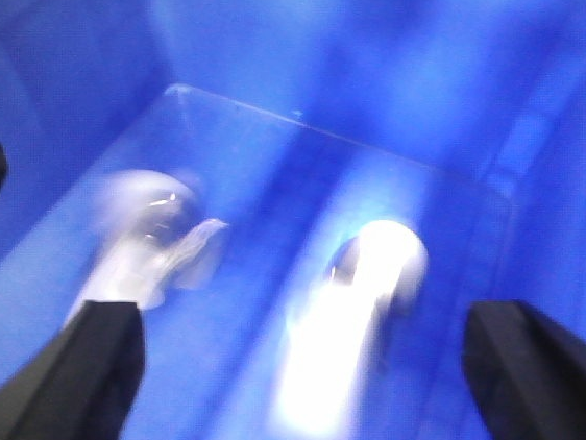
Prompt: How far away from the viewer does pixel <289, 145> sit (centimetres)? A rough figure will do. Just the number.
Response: 40

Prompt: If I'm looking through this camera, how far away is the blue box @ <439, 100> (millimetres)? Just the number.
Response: 352

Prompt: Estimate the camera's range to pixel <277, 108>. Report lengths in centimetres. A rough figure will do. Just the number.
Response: 38

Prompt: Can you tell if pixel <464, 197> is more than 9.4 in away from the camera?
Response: yes

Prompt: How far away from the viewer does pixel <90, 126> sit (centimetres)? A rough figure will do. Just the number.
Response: 36

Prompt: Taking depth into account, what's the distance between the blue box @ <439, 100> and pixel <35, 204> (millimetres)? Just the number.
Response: 272

